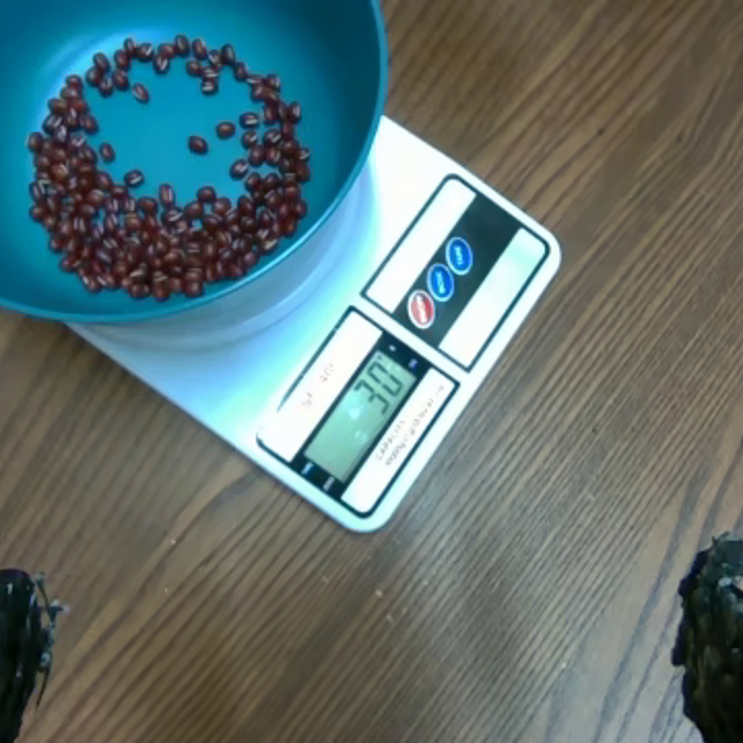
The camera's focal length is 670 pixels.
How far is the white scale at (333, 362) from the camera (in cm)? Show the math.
Real span ≈ 15.1 cm
Opposite edges: (221, 435), (431, 146)
Apparent span = √((431 − 221)² + (435 − 146)²) = 357 px
Depth = focal length × real span ÷ apparent span = 670 × 15.1 ÷ 357 = 28.3 cm
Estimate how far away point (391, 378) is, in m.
0.273
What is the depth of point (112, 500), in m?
0.280
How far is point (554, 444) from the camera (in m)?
0.288
